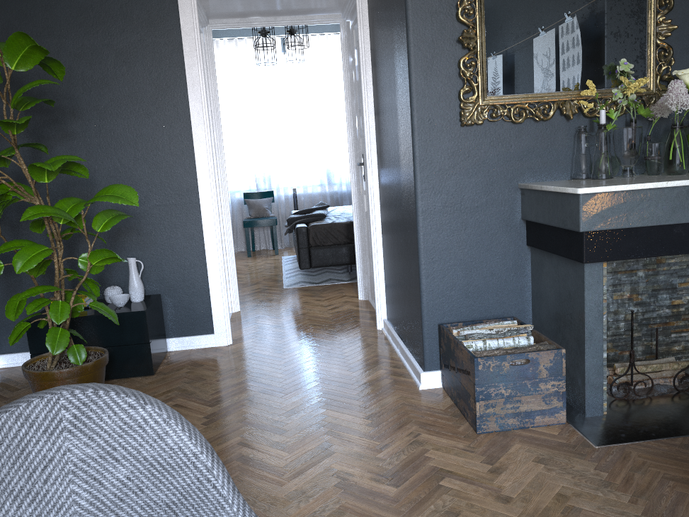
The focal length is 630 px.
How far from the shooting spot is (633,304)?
3123 millimetres

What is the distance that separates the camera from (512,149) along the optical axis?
2987mm

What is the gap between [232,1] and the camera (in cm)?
421

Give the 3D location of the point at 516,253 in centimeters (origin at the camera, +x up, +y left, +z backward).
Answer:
(2, -84, -307)

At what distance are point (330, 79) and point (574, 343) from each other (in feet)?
21.0

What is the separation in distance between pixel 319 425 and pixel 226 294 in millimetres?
1567

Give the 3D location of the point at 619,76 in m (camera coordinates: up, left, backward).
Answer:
(0.85, -1.29, -2.95)

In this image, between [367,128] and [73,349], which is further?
[367,128]

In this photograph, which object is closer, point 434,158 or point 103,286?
point 434,158

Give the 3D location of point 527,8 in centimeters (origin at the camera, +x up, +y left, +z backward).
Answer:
(114, -84, -288)

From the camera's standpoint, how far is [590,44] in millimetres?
2930

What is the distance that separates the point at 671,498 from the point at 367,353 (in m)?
1.96

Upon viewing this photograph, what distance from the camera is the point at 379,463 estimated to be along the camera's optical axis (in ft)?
7.77

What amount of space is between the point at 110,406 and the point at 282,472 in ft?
4.82

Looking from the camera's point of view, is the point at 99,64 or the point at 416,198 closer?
the point at 416,198

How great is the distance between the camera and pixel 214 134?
15.8 ft

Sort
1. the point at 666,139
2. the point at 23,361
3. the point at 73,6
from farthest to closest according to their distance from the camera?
the point at 23,361 > the point at 73,6 > the point at 666,139

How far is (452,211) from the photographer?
3.00 metres

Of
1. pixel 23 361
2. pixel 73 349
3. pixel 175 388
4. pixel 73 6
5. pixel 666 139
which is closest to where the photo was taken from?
pixel 73 349

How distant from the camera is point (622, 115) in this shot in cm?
302

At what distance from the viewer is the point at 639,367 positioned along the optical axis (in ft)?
9.30

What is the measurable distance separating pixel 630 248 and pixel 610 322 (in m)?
0.75

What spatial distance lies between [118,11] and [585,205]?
2933 mm
